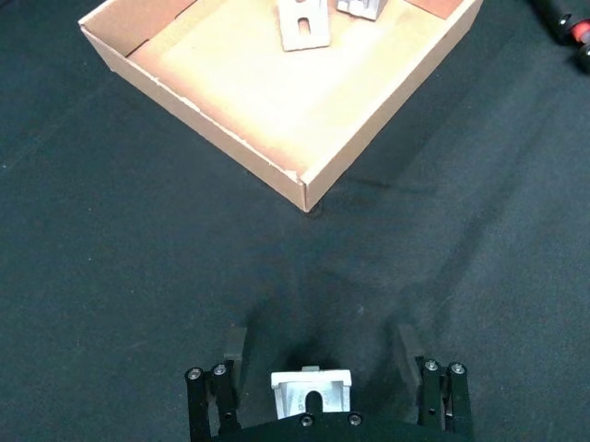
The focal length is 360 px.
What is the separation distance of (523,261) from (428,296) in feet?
0.20

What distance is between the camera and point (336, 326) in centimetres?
20.5

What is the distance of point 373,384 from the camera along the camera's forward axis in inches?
7.61

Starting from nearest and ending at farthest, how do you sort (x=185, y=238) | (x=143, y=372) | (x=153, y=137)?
1. (x=143, y=372)
2. (x=185, y=238)
3. (x=153, y=137)

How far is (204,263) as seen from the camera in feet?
0.73

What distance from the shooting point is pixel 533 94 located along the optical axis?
25.7 centimetres

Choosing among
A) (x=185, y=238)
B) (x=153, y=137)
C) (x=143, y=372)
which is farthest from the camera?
(x=153, y=137)

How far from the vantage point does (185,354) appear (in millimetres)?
203

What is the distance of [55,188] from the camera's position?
0.25 meters

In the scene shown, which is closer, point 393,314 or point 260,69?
point 393,314

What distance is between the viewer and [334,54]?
0.28m

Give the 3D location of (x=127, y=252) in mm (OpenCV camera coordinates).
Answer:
(-104, 20, 227)

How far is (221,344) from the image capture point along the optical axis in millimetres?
204

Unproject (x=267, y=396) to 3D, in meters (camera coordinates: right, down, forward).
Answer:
(-0.014, 0.093, 0.193)

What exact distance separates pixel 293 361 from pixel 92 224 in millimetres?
155

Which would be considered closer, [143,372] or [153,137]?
[143,372]

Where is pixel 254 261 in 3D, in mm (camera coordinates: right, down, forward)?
(-24, 25, 221)

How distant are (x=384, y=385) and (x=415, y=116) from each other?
0.18m

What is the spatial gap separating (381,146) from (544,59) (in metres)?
0.15

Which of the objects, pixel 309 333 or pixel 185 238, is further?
pixel 185 238

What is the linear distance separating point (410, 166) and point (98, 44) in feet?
0.76

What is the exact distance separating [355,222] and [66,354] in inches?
7.32

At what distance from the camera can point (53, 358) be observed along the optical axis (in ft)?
0.67
